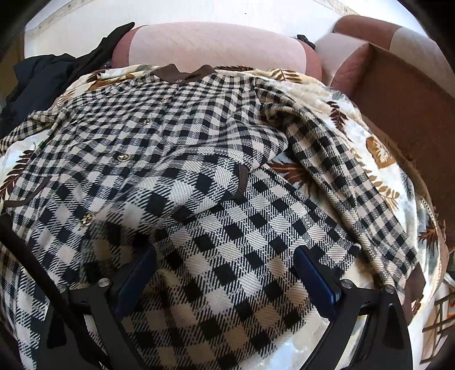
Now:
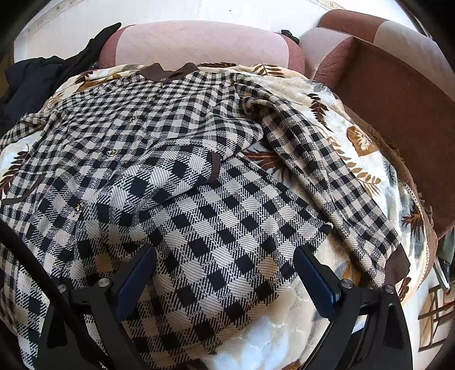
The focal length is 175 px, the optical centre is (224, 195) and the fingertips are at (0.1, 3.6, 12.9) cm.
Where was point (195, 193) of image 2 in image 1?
[219, 209]
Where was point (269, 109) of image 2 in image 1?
[295, 117]
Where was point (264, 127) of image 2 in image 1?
[288, 137]
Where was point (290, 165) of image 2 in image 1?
[318, 180]
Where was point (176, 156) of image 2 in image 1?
[200, 167]
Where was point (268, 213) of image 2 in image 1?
[297, 234]
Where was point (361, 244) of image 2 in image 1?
[385, 264]
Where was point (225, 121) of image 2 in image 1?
[249, 128]
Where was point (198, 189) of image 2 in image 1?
[222, 205]
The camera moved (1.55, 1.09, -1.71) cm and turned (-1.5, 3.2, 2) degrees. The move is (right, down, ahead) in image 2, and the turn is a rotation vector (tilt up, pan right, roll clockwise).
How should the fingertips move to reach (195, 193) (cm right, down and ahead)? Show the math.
Match in image 1: (219, 209)
Lens distortion: small
With the camera's turn undone = (219, 209) rotated by (1.5, -3.2, -2) degrees = (210, 205)
Disparity in x = 210 - 195 = 15 px
Pixels from centre = 210 - 224 = -14 px
Depth = (focal length * move right - pixels from centre * move ahead) / disparity = (175 * 1.55 - (-14) * (-1.71)) / 15 = (271.25 - 23.94) / 15 = 247.31 / 15 = 16.5 cm
Right of the camera = (x - centre x) * depth / focal length = (195 - 224) * 16.5 / 175 = -2.7 cm
Down from the camera = (y - centre y) * depth / focal length = (193 - 195) * 16.5 / 175 = -0.2 cm
From the fingertips = (right, down, depth) - fingertips = (-2.7, -0.2, 16.5) - (0.1, 3.6, 12.9) = (-2.8, -3.8, 3.6) cm
Would the fingertips close on that exact spot? no
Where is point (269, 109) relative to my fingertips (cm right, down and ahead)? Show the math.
Match in image 1: (295, 117)
Lens distortion: too large to triangulate
Estimated depth: about 23.6 cm
Right of the camera: about 6.8 cm
Down from the camera: about -13.1 cm
From the fingertips = (right, down, depth) - fingertips = (6.8, -13.1, 23.6) - (0.1, 3.6, 12.9) = (6.7, -16.7, 10.7) cm
Would the fingertips close on that exact spot? no
